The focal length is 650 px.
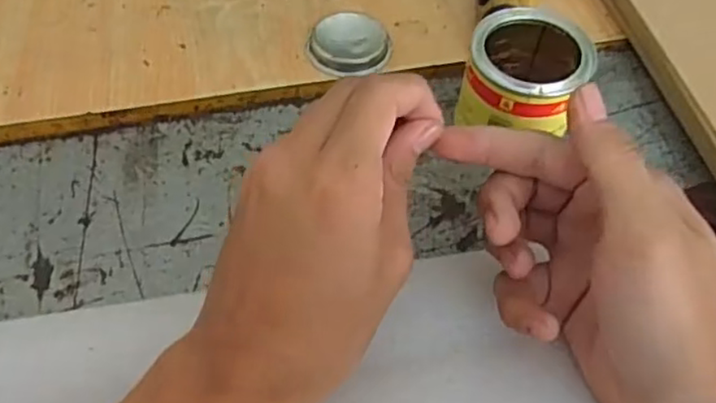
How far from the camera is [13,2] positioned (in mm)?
387

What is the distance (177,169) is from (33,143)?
8.2 cm

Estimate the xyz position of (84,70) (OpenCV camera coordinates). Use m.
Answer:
(-0.156, -0.075, 0.357)

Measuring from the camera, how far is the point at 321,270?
216 mm

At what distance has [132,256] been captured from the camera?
0.998 feet

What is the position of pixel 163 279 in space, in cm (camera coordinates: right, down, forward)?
(-9.0, 3.5, 29.7)

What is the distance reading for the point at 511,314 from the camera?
257 millimetres

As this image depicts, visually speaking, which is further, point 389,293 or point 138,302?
point 138,302

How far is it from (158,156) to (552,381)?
0.215 m

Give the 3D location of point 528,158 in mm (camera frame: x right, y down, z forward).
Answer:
(65, -17, 255)

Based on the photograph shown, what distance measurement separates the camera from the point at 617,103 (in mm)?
365

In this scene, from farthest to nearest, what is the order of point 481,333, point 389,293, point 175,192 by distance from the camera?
point 175,192
point 481,333
point 389,293

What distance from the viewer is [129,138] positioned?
34.3 cm

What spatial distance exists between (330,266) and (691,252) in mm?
117

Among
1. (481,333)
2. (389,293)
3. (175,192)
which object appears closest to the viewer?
(389,293)

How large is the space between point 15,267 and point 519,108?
0.245m

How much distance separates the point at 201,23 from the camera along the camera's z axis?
38.2 cm

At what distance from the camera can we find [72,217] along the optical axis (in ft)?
1.030

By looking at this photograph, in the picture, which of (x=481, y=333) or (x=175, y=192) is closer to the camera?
(x=481, y=333)

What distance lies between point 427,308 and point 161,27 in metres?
0.231

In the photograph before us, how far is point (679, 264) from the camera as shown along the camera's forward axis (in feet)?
0.710
